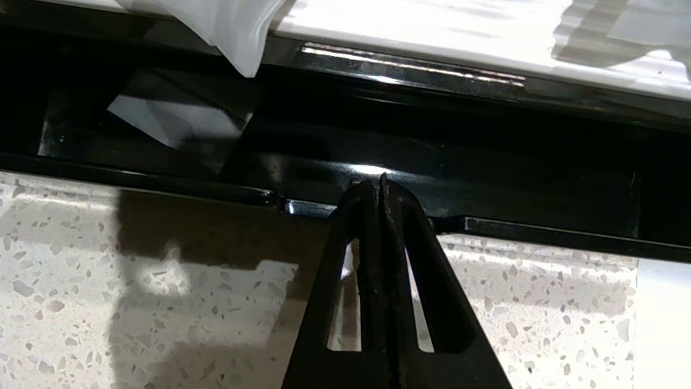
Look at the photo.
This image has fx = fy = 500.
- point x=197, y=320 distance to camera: 0.161 meters
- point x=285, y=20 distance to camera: 0.109 meters
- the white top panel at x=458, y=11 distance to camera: 0.113 meters
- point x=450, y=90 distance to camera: 0.111 meters
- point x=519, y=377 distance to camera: 0.169 meters
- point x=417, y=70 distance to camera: 0.111 meters
